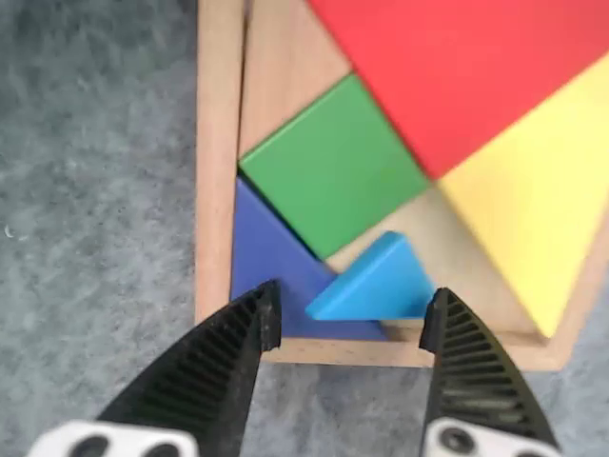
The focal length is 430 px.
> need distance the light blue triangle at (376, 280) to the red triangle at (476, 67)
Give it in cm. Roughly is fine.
6cm
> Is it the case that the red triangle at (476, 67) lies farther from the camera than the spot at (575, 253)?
no
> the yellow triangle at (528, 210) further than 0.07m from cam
yes
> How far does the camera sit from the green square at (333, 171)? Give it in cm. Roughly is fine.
11cm
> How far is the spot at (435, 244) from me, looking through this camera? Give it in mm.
132mm
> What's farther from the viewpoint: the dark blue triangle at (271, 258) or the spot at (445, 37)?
the dark blue triangle at (271, 258)
